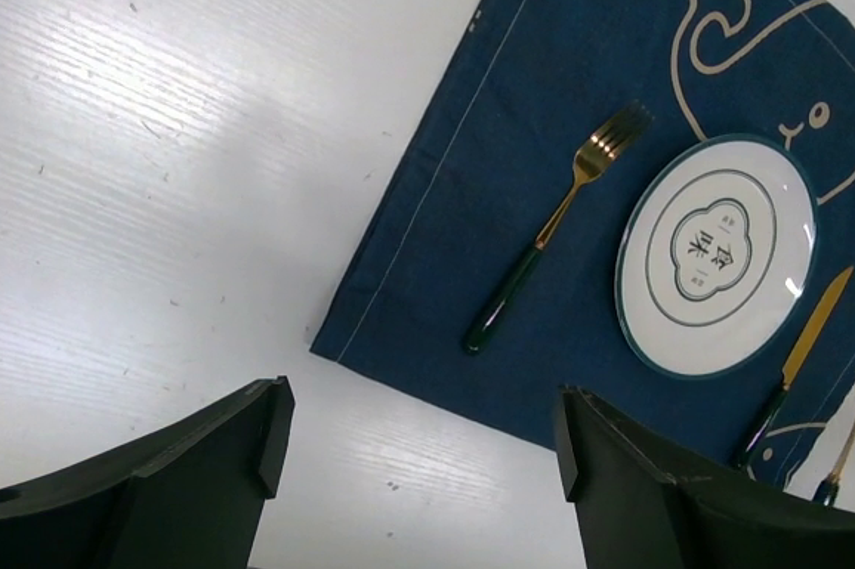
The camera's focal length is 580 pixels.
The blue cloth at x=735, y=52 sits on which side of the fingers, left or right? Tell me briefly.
For alignment with the blue cloth at x=735, y=52, the direction of travel is right.
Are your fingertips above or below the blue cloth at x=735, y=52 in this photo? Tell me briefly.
In the photo, the fingertips are below the blue cloth at x=735, y=52.
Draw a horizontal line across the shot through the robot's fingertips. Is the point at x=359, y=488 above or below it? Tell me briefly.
In the shot, the point at x=359, y=488 is below the robot's fingertips.
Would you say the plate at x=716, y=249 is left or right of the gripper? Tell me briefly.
With respect to the fingers, the plate at x=716, y=249 is located on the right.
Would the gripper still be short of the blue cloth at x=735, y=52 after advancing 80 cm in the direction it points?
No.
